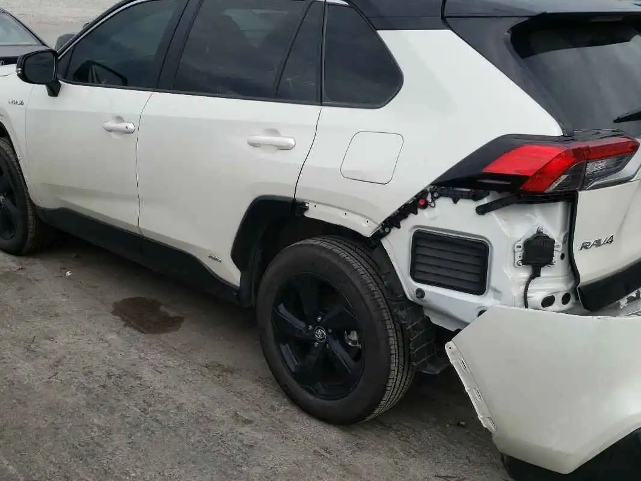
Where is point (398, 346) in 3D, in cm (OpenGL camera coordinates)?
(31, -41, -283)

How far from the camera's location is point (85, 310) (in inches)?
171

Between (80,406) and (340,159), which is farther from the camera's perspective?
(80,406)

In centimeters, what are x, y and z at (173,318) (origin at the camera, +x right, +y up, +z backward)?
(-84, -45, -428)

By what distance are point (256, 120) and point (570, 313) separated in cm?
151

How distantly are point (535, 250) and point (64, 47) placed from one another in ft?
10.5

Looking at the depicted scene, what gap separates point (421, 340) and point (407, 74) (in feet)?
3.32

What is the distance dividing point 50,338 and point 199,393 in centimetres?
104

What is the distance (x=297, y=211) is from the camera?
3024 millimetres

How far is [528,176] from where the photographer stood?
2315 mm

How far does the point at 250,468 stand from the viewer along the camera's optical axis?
2937 millimetres

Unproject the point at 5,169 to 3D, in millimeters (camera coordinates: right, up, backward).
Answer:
(-2036, 463, -4889)

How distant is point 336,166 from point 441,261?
0.57m

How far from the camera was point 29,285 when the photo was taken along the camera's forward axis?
4690mm

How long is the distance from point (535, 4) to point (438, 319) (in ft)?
4.05

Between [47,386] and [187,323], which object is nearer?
[47,386]

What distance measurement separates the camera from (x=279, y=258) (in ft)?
10.3

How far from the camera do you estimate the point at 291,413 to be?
3.31m

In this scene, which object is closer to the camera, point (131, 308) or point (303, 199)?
point (303, 199)

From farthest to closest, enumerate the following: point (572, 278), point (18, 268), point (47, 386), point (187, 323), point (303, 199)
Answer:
point (18, 268)
point (187, 323)
point (47, 386)
point (303, 199)
point (572, 278)

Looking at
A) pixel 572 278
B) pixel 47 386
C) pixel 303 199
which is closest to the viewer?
pixel 572 278

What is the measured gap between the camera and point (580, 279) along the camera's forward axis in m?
2.47

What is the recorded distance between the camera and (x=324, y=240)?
2993mm
